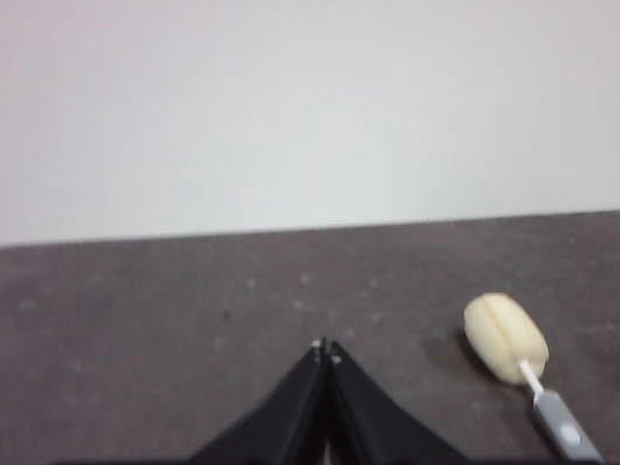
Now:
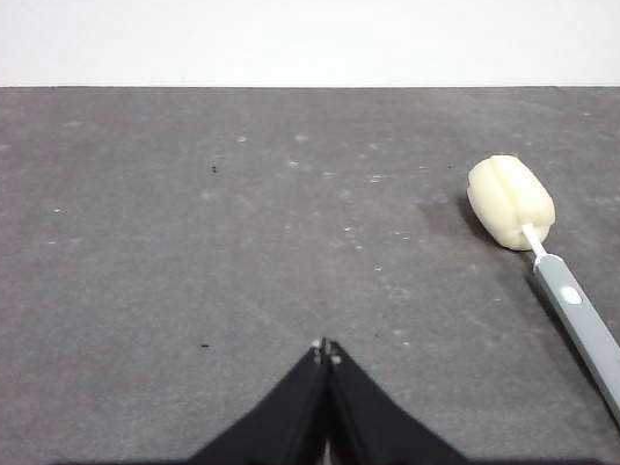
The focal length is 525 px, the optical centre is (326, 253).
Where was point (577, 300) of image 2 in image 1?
[577, 440]
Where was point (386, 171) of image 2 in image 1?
[387, 308]
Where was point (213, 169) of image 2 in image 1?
[224, 316]
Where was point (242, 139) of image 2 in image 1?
[251, 283]
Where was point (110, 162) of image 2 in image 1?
[129, 314]
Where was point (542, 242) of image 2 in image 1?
[540, 379]
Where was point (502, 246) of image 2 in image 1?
[502, 382]
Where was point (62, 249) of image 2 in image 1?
[82, 408]
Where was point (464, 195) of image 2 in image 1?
[462, 331]
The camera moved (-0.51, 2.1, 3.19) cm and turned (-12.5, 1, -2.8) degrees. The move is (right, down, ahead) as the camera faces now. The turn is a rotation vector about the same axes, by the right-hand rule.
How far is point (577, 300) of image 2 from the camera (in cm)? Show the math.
In image 1: (577, 440)
Lens distortion: small
With the camera's turn undone = (577, 440) rotated by (12.5, -1, 2.8) degrees = (547, 328)
Disparity in x = 547 - 577 = -30 px
Pixels from centre = 547 - 326 = 221 px
Depth = (focal length · move right - pixels from centre · move ahead) / disparity = (525 · (-0.51) - 221 · 3.19) / (-30) = (-267.75 - 704.99) / (-30) = -972.74 / (-30) = 32.4 cm
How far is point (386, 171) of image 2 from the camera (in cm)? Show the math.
In image 1: (387, 308)
Lens distortion: small
With the camera's turn undone = (387, 308) rotated by (12.5, -1, 2.8) degrees = (378, 196)
Disparity in y = 196 - 171 = 25 px
Pixels from centre = 196 - 253 = -57 px
Depth = (focal length · move down - pixels from centre · move ahead) / disparity = (525 · 2.1 - (-57) · 3.19) / 25 = (1102.5 - (-181.83)) / 25 = 1284.33 / 25 = 51.4 cm
